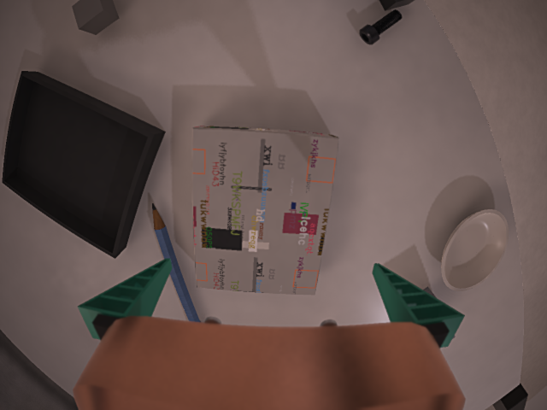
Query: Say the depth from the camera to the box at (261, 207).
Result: That's 162 millimetres.
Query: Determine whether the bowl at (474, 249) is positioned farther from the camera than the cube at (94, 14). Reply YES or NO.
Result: YES
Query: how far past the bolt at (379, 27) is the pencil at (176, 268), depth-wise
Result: Depth difference is 56 millimetres.
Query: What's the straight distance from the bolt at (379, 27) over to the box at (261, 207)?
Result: That's roughly 135 millimetres.
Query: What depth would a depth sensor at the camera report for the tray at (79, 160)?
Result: The camera is 169 millimetres from the tray at (79, 160).
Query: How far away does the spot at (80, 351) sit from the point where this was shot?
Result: That's 246 millimetres.
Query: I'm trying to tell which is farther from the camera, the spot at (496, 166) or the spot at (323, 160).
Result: The spot at (496, 166) is more distant.
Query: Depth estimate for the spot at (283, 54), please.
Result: The depth is 153 millimetres.
